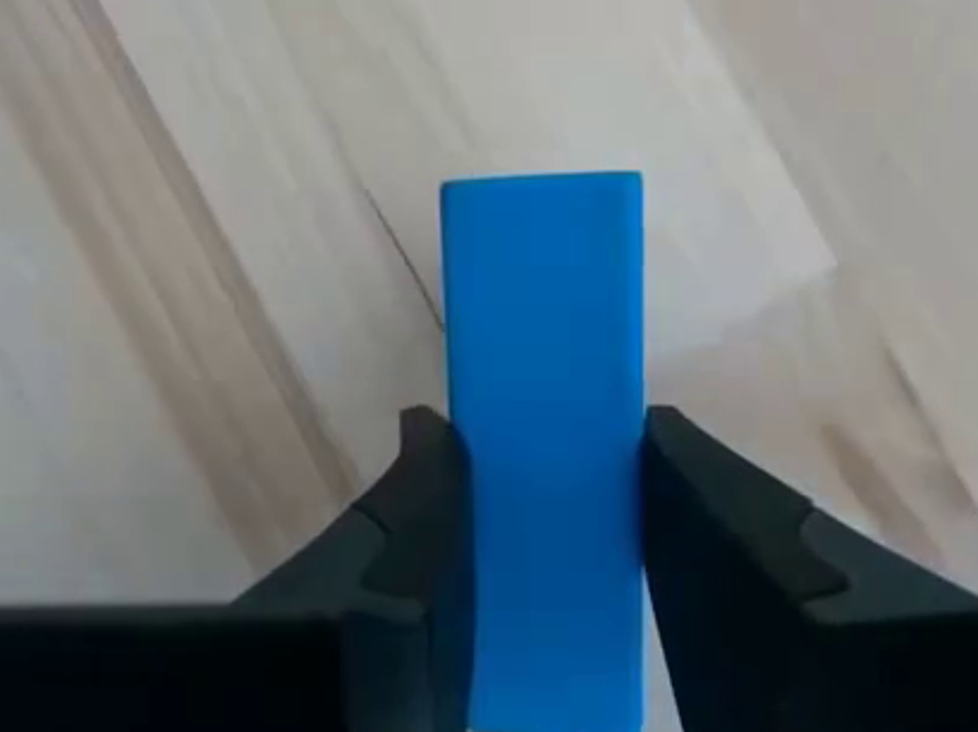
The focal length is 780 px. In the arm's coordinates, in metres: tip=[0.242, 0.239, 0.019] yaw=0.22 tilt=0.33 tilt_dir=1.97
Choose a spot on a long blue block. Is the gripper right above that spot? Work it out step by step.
Long blue block: at (536, 230)
Spot straight below the gripper: (566, 444)
Gap right in the picture: about -0.004 m
Gap up in the picture: about 0.028 m
Picture right, in the arm's axes = (cos(yaw), sin(yaw)) = (cos(0.22), sin(0.22)) = (0.976, 0.218)
Picture up, in the arm's axes = (-sin(yaw), cos(yaw)) = (-0.218, 0.976)
Move = gap right * picture right + gap up * picture up = -0.004 * (0.976, 0.218) + 0.028 * (-0.218, 0.976) = (-0.010, 0.026) m
Goal = tip + move = (0.242, 0.239) + (-0.010, 0.026) = (0.232, 0.265) m
Distance to move = sqrt((-0.010)^2 + 0.026^2) = 0.028 m
Lined up (within 0.02 m)? 0.028 >= 0.02, so no
